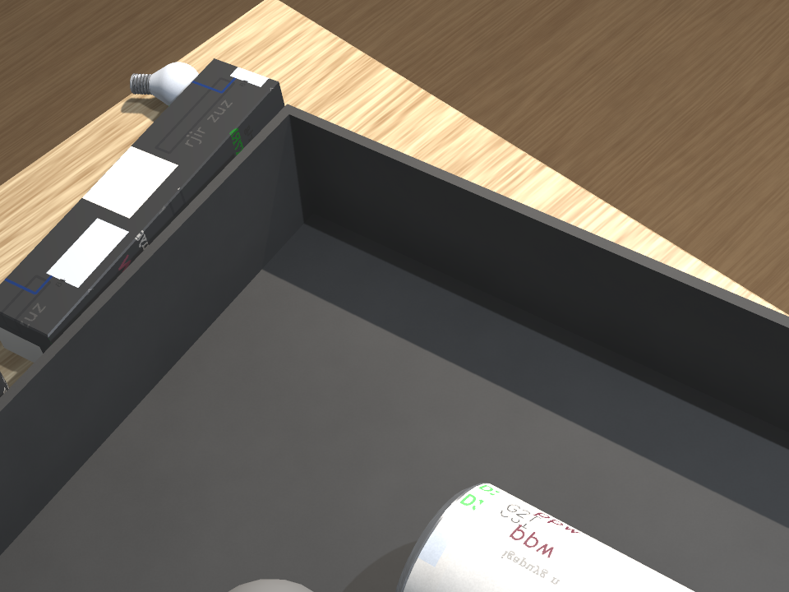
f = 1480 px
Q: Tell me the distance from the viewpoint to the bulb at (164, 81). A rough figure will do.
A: 32 in
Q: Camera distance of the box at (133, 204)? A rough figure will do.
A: 29 in
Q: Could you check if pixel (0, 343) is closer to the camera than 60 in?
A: yes
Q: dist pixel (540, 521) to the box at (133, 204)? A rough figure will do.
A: 11 in
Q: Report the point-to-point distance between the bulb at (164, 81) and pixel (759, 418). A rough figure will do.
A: 15 in
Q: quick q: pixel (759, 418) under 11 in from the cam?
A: no
